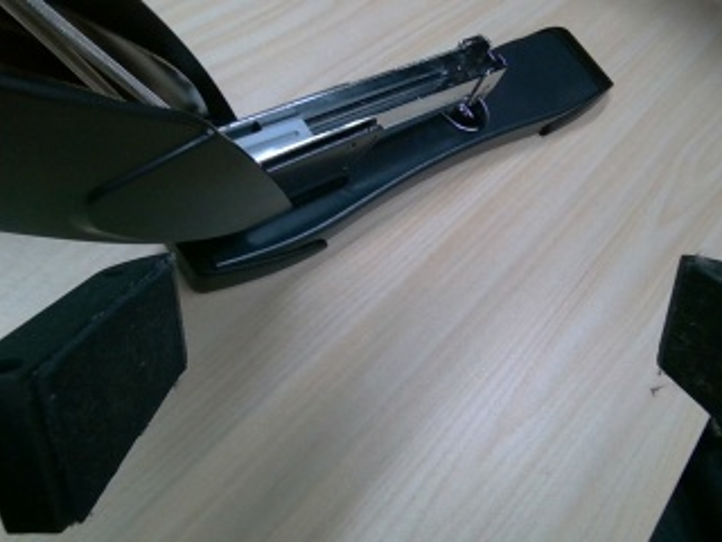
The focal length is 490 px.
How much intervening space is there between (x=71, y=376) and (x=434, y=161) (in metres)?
0.17

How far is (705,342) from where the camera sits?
0.258ft

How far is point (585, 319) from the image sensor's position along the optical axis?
205mm

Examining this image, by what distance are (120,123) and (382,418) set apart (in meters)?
0.12

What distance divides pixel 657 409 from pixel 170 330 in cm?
19.6

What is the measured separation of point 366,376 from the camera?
0.578 feet

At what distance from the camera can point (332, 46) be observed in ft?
0.77

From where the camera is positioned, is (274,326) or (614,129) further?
(614,129)

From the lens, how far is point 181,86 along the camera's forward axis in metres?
0.13

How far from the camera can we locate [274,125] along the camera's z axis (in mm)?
159

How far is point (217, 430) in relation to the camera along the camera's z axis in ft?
0.52

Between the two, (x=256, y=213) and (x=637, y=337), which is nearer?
(x=256, y=213)

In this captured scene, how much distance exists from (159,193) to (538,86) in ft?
0.63

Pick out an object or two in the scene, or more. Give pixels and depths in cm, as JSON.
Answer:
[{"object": "stapler", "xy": [384, 125], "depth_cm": 17.5}]

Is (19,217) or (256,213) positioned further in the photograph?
(256,213)

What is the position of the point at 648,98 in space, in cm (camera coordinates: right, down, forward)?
(16.6, -10.0, 27.1)

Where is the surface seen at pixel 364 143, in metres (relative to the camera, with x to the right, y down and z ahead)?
(0.001, -0.045, 0.172)

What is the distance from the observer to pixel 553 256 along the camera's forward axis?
214 mm
